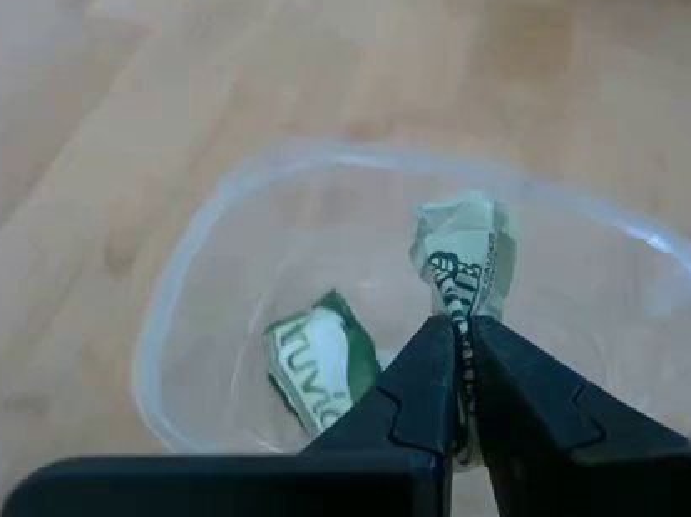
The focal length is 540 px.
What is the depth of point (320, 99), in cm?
23.5
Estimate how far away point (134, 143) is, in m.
0.21
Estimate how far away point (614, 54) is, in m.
0.28
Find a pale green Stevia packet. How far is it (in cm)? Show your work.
Position in the image: (320, 347)
Edges: (278, 390), (365, 333)
Size in the image = sqrt((365 - 278)**2 + (390 - 333)**2) = 104 px
Real size ~ 3.0 cm
Distance = focal length * real size / size in the image = 540 * 3.0 / 104 = 15.6 cm
